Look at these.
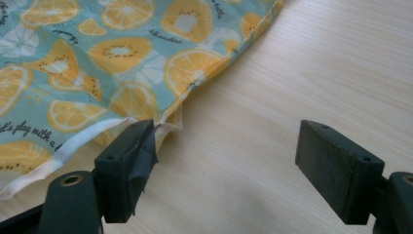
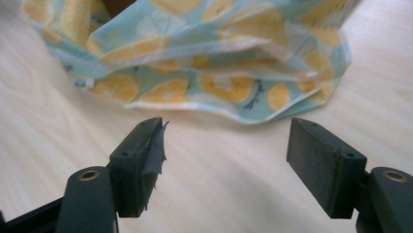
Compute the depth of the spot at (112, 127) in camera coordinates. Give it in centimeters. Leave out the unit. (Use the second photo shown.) 17.6
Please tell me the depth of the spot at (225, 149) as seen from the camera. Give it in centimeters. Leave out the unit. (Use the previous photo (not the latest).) 15.3
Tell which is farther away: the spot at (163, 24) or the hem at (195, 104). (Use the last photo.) hem at (195, 104)
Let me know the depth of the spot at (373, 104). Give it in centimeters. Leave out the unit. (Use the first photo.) 17.0
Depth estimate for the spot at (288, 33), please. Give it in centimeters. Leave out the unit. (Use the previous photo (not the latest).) 21.8
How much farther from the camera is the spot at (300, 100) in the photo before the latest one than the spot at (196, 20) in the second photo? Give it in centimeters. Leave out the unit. 3.3
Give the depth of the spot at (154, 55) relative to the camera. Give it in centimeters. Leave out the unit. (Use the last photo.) 15.5
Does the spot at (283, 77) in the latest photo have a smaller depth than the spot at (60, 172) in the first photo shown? No.
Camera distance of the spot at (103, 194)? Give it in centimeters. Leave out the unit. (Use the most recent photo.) 5.6
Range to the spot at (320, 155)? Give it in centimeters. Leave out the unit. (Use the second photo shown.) 7.6
